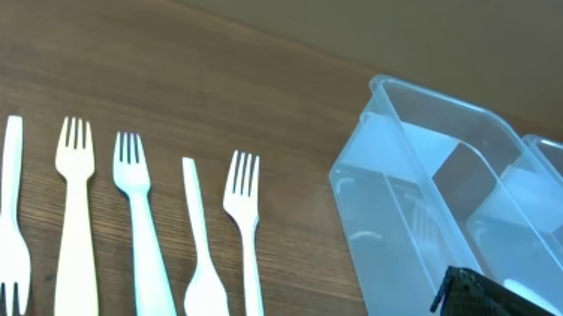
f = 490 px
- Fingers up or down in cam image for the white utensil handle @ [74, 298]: down
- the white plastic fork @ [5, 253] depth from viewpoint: 259 mm
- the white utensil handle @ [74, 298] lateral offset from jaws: 73 mm left
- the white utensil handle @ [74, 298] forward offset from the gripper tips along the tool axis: 116 mm
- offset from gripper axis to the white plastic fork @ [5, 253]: 111 mm left, 106 mm down
